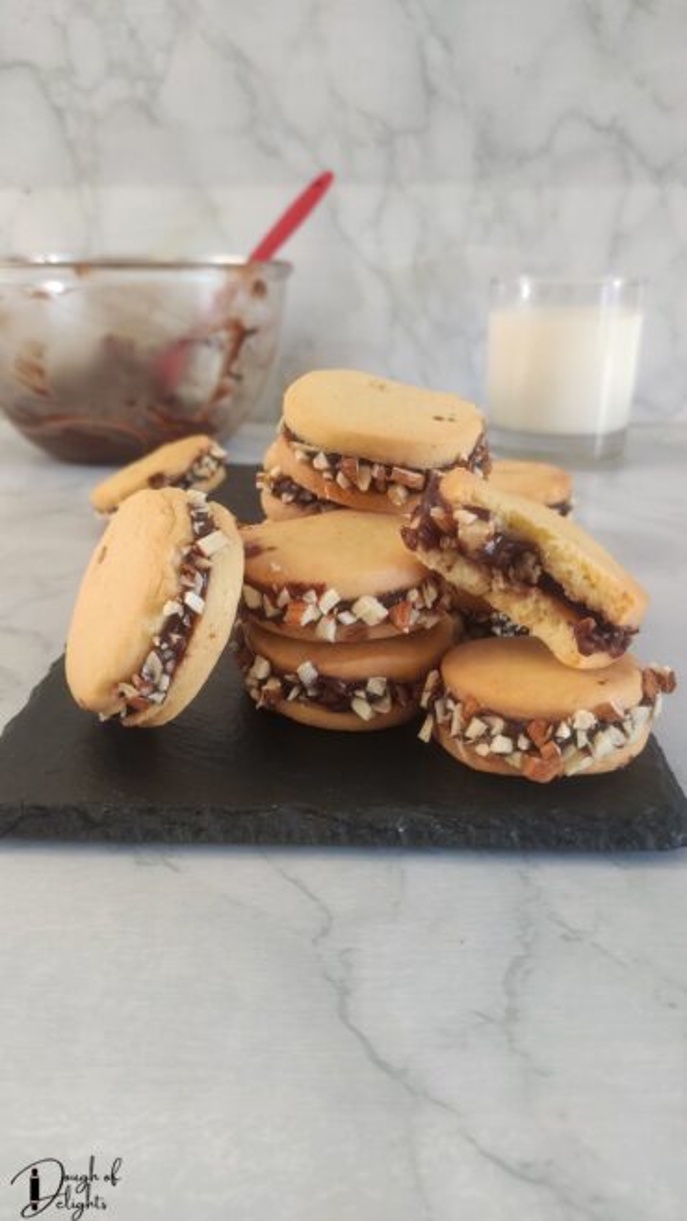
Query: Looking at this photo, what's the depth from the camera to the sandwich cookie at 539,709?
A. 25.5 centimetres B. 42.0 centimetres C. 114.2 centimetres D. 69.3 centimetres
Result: B.
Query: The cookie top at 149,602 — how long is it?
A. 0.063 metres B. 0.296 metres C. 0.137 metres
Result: A.
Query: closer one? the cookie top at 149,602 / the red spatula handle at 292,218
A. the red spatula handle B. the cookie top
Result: B.
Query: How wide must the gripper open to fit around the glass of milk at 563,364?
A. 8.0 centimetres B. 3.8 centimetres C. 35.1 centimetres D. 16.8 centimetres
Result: A.
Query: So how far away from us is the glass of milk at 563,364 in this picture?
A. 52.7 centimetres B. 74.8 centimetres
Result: B.
